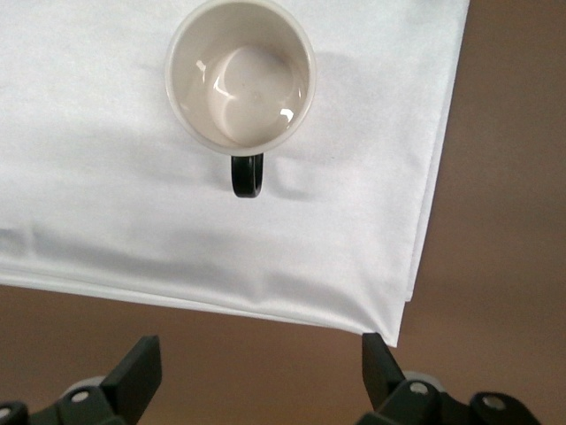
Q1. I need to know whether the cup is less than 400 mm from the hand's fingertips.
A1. Yes

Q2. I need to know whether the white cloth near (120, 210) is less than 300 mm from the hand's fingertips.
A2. Yes

